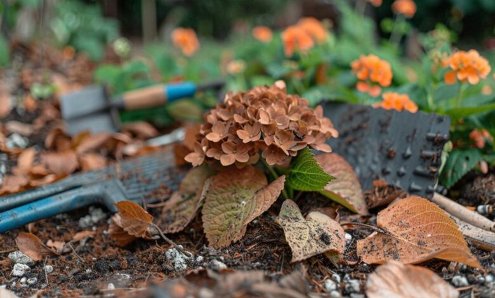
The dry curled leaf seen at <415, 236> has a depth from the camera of 28 inches.
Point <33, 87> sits 50 inches from the camera.
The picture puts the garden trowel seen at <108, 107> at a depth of 46 inches.
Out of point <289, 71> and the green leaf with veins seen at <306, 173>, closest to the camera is the green leaf with veins seen at <306, 173>.
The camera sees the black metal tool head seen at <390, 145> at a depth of 34 inches.
